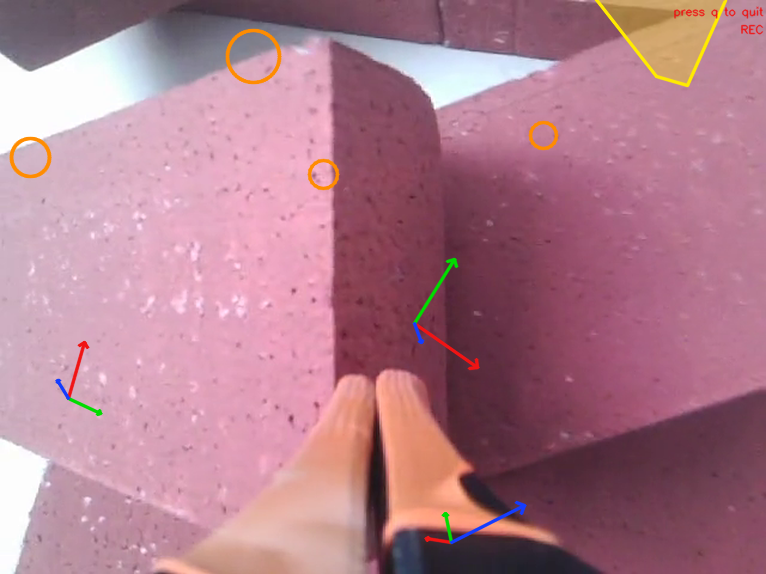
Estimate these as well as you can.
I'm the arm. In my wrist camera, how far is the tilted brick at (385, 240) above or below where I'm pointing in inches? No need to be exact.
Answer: Up: 1 in.
